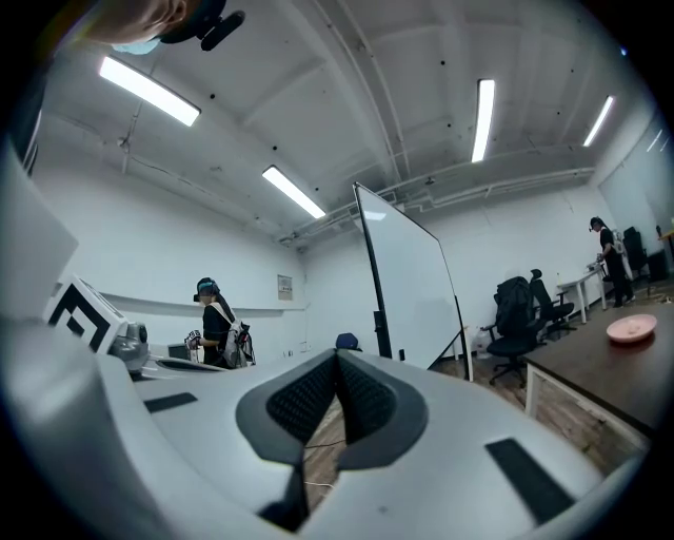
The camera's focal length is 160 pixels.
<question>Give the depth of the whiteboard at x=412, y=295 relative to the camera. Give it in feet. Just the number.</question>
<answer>2.2</answer>
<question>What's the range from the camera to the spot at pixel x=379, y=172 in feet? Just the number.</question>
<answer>8.9</answer>
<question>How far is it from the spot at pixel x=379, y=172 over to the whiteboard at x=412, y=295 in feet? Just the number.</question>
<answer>9.5</answer>
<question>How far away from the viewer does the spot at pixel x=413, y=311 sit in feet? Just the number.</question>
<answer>2.1</answer>
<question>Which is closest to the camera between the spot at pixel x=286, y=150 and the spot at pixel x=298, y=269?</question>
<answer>spot at pixel x=286, y=150</answer>
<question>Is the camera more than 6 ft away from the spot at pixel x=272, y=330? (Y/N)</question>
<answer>Y.</answer>
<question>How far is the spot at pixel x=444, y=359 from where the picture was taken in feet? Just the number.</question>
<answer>8.0</answer>
